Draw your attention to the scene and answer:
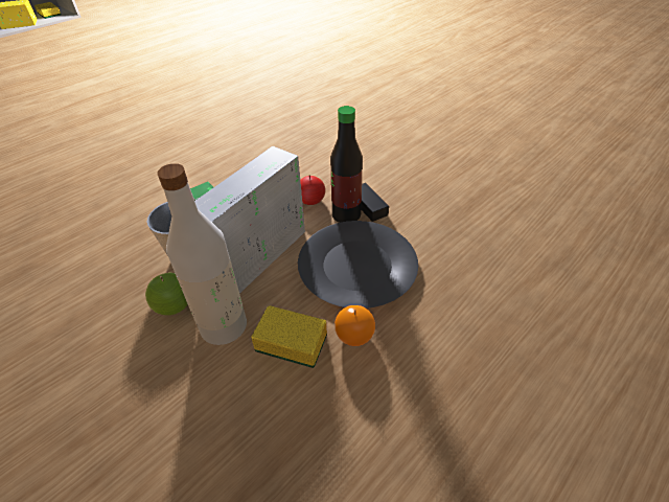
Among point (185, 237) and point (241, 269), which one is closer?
point (185, 237)

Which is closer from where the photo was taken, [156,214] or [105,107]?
[156,214]

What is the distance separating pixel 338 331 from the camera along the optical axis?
65.5 centimetres

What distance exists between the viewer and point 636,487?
0.530m

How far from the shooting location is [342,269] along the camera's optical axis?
78.8cm

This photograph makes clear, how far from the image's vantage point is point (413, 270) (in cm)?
76.9

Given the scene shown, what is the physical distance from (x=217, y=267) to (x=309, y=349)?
0.178 metres

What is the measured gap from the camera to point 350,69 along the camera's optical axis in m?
1.408

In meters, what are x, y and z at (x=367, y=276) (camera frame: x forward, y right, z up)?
(0.774, 0.059, -0.046)

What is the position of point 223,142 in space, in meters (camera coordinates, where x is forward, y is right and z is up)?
(1.107, -0.283, 0.275)

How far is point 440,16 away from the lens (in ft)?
5.762

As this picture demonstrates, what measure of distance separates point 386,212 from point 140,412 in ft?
1.827

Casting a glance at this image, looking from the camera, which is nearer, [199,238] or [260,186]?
[199,238]

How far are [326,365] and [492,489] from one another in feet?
0.878

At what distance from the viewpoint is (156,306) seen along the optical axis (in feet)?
2.260

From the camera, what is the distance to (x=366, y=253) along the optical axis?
81.4 centimetres

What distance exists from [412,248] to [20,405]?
0.660 metres
